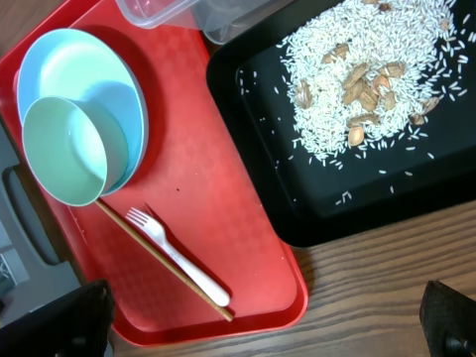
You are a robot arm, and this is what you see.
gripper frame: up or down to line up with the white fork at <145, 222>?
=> down
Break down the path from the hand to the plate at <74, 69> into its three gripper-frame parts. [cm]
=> 21.8 cm to the left, 3.2 cm up, 30.4 cm forward
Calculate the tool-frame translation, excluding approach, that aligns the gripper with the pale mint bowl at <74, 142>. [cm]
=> 23.4 cm to the left, 5.0 cm down
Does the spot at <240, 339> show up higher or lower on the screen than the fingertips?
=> lower
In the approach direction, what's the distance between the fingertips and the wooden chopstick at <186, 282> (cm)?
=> approx. 22.3 cm
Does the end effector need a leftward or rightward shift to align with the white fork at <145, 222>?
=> left
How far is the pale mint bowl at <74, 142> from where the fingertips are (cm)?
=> approx. 37.9 cm
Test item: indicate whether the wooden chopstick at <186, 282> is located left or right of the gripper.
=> left
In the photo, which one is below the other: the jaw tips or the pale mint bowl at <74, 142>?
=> the jaw tips
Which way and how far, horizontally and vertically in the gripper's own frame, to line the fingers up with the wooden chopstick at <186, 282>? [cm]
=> 9.6 cm to the left, 20.0 cm down
